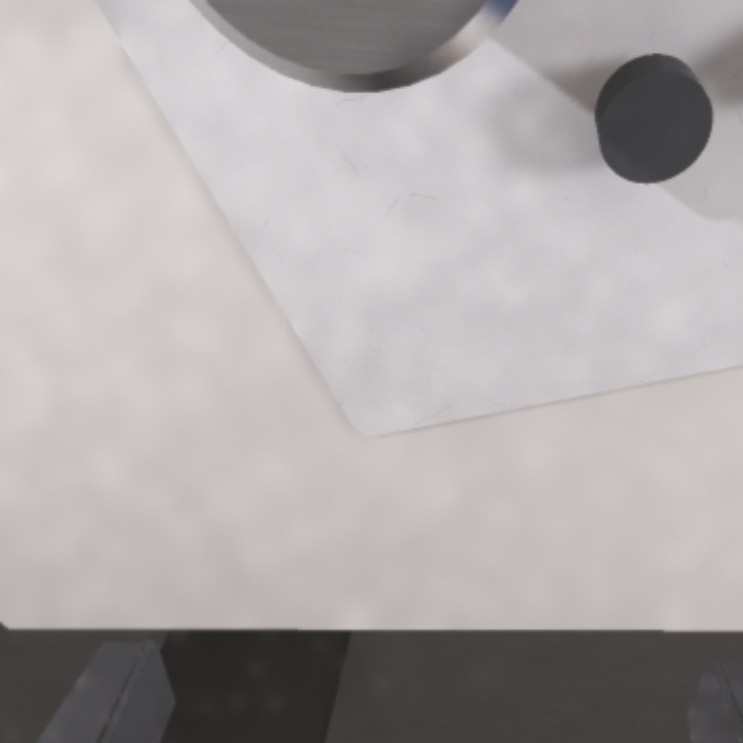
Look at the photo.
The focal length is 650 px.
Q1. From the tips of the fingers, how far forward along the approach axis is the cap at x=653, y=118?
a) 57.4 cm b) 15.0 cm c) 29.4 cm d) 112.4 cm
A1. b) 15.0 cm

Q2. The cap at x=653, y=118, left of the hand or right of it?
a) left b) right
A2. b) right

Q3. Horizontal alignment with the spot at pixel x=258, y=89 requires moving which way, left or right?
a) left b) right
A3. a) left

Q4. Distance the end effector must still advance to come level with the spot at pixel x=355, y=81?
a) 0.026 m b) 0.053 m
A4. b) 0.053 m

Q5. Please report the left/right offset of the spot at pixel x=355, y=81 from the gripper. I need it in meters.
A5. left: 0.014 m

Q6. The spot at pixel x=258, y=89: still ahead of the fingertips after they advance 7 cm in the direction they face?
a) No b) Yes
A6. b) Yes

